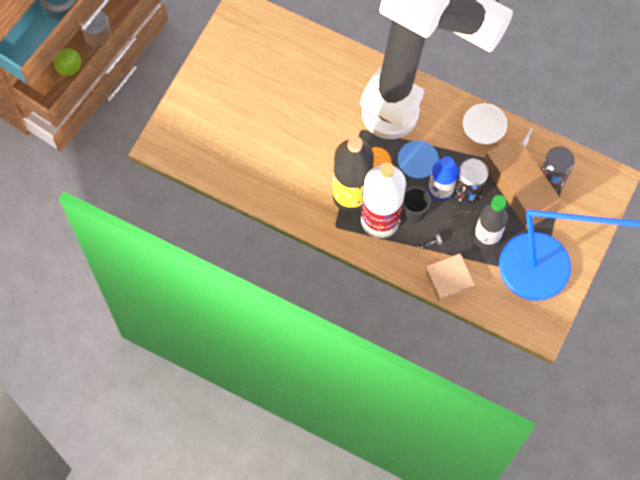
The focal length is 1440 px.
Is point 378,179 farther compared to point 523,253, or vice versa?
point 523,253

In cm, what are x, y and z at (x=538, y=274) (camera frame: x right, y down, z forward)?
(49.9, 7.9, 329.0)

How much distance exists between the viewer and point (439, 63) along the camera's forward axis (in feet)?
14.653

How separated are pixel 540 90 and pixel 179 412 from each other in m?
1.478

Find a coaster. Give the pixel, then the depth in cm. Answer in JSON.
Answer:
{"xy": [417, 159], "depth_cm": 339.8}

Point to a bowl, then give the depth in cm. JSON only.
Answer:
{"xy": [485, 123], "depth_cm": 343.2}

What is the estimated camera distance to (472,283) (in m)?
3.267

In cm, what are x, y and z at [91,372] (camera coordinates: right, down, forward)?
(-65.5, 38.0, 413.0)

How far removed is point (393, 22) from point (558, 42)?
1541 millimetres

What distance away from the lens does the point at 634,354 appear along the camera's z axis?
13.646 feet

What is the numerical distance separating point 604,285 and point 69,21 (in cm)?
171.0

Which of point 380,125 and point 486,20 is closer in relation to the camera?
point 486,20

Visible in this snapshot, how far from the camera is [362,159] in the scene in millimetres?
3114

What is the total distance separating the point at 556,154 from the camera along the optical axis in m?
3.277

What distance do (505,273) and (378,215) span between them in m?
0.334

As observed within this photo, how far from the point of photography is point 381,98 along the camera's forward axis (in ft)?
10.865

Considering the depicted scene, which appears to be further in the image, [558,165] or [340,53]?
[340,53]

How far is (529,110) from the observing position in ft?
14.485

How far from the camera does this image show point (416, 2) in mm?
2980
